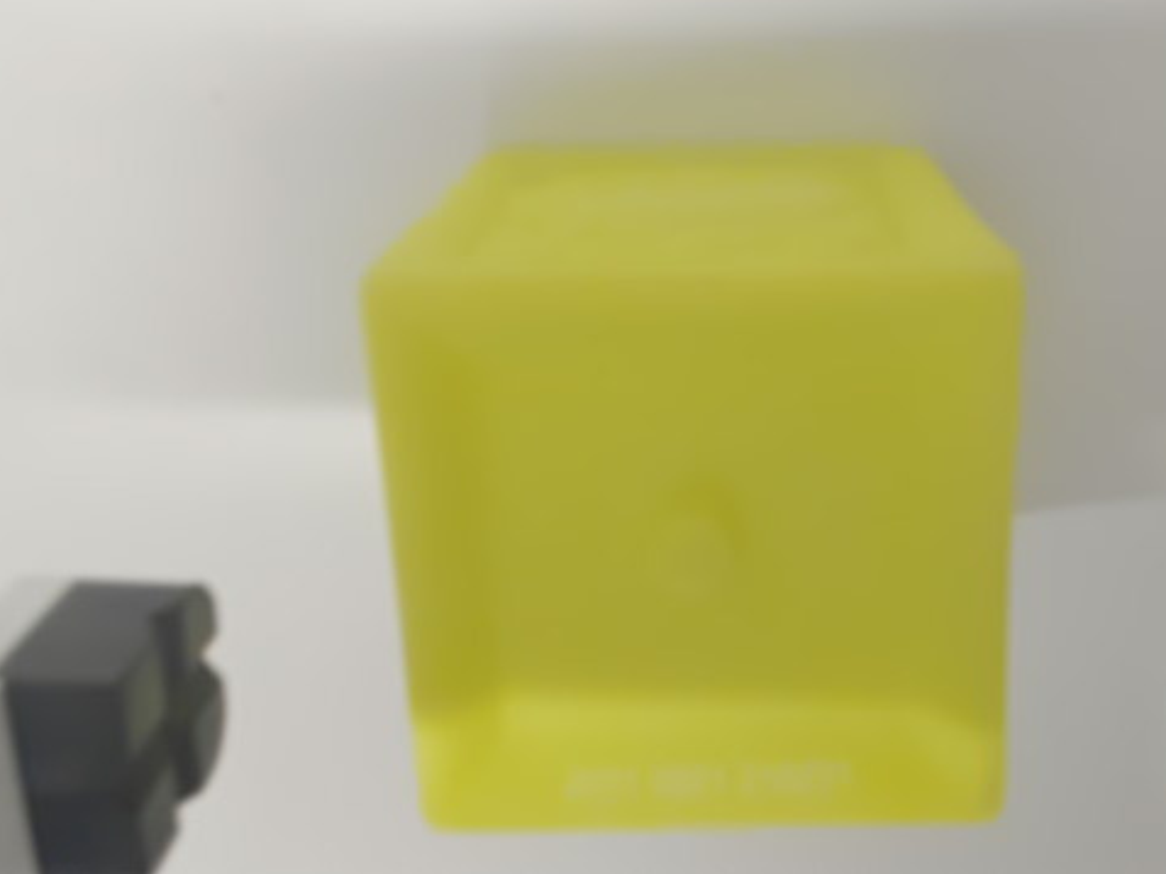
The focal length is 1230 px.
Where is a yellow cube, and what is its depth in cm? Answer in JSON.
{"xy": [698, 391], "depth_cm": 10.2}
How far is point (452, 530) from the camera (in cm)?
10.4
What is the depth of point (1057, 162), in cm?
14.7
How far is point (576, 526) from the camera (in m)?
0.106
